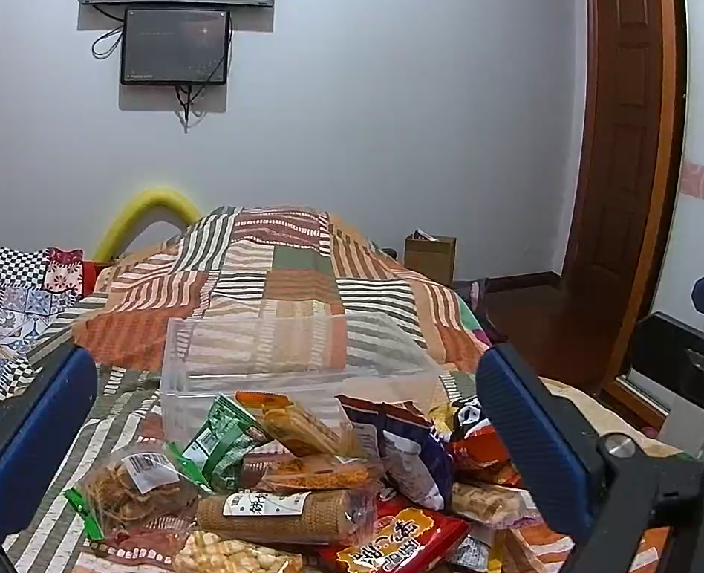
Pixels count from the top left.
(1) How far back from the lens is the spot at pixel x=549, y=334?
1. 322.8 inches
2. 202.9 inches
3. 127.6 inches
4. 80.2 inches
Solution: 4
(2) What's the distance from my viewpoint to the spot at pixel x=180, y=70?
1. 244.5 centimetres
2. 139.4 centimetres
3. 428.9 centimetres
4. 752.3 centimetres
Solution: 2
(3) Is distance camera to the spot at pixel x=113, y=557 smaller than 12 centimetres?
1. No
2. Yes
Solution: 1
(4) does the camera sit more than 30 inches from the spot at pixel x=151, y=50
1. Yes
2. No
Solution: 1
